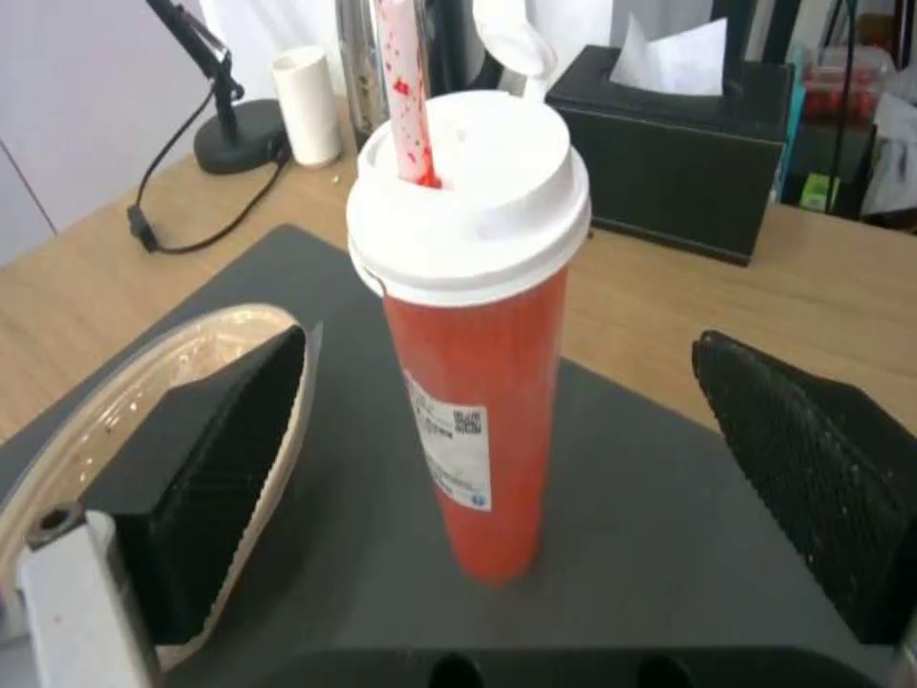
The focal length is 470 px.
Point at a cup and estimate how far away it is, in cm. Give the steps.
Position in the image: (301, 68)
Opposite edges: (282, 112), (335, 101)
Size in pixels = √((335 - 282)² + (112 - 101)²) = 54 px
Actual size ≈ 6.6 cm
Distance = focal length × actual size / size in pixels = 470 × 6.6 / 54 = 57.4 cm
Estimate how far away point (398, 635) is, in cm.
25.9
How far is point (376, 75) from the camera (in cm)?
52.5
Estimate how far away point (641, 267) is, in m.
0.429
